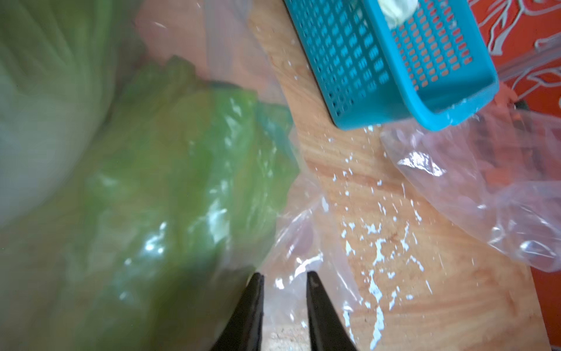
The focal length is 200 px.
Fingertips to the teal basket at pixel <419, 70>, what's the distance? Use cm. 37.7 centimetres
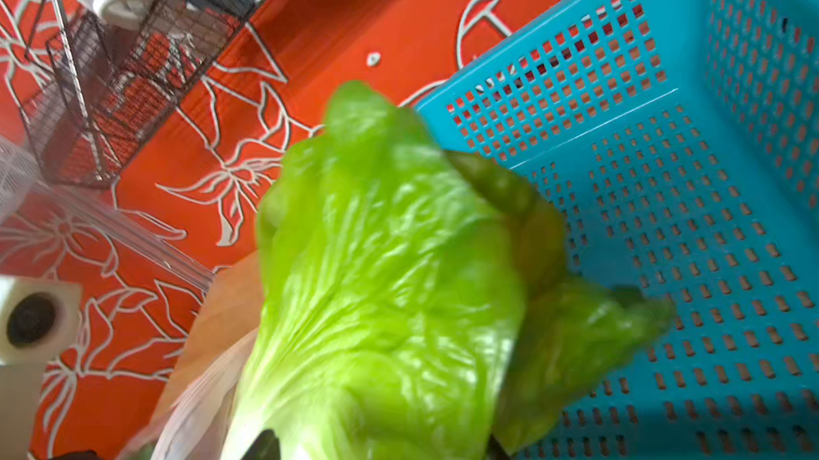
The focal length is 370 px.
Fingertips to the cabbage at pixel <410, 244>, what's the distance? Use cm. 4.9 centimetres
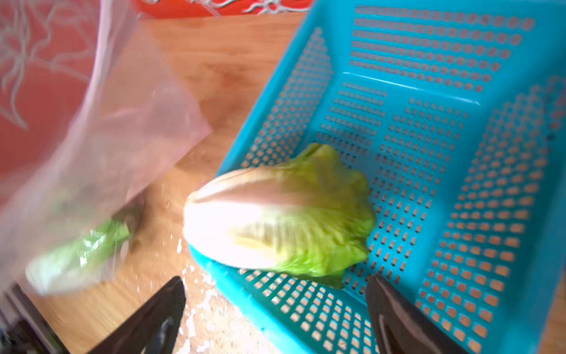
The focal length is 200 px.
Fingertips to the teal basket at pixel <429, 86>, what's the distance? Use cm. 31.8 centimetres
